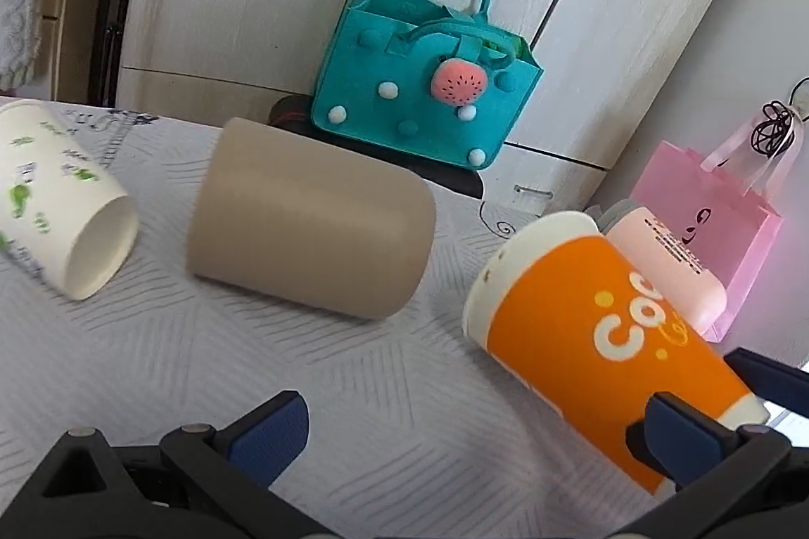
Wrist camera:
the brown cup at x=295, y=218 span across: 72 mm
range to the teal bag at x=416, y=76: 659 mm
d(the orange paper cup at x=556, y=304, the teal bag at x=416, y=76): 533 mm
